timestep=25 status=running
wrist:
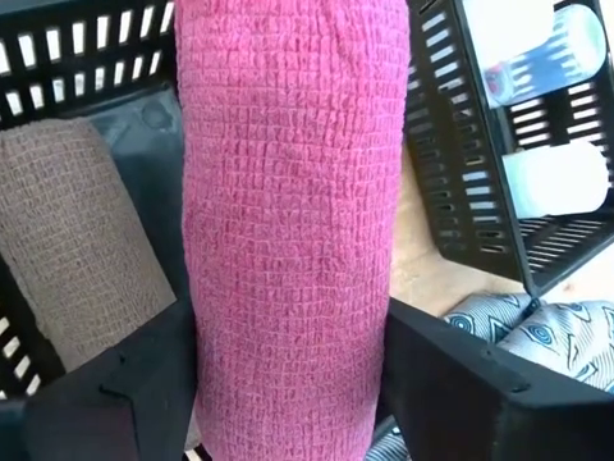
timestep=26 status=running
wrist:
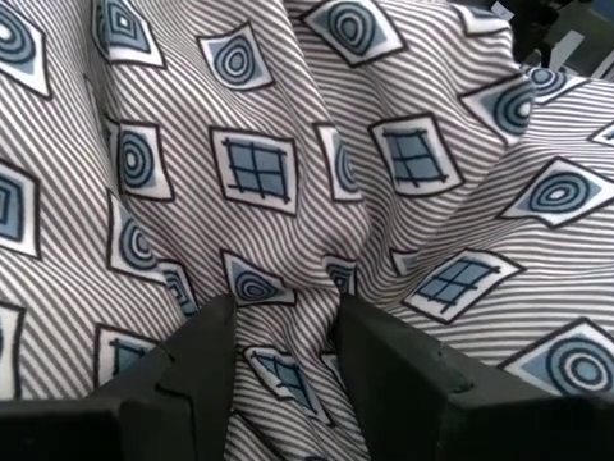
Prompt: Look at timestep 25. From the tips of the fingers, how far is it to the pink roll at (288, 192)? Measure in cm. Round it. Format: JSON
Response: {"estimate_cm": 5}

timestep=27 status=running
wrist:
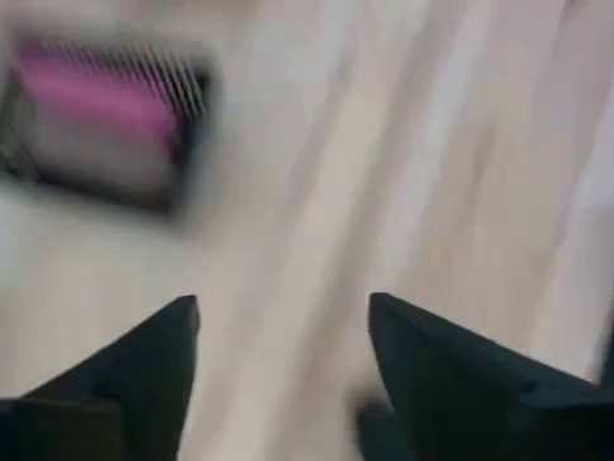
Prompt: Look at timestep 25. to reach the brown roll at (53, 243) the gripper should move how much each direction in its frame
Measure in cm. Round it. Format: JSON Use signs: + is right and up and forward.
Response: {"right_cm": -6, "up_cm": 1, "forward_cm": 1}

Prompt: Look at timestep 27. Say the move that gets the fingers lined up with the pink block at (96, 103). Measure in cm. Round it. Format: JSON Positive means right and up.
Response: {"right_cm": -12, "up_cm": 4}

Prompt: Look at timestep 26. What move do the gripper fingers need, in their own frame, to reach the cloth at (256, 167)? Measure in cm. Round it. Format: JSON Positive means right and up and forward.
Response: {"right_cm": -1, "up_cm": 3, "forward_cm": 1}

